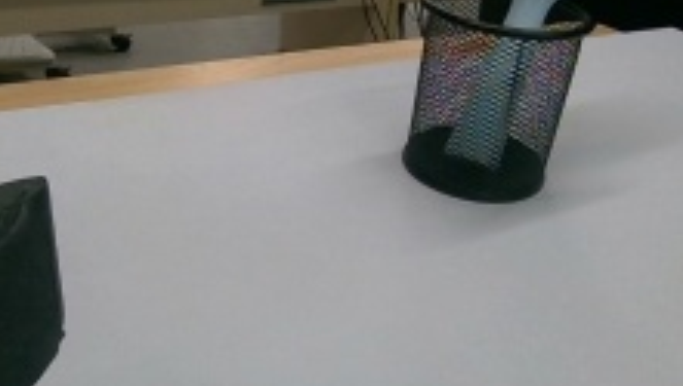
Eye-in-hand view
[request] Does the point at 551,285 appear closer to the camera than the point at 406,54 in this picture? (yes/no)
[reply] Yes.
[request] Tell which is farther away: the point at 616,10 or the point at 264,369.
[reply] The point at 616,10.
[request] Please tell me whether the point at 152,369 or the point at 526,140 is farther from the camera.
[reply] The point at 526,140.
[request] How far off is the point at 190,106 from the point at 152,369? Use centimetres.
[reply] Approximately 23.1 cm.
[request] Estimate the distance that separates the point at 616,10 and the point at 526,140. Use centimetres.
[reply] Approximately 112.7 cm.
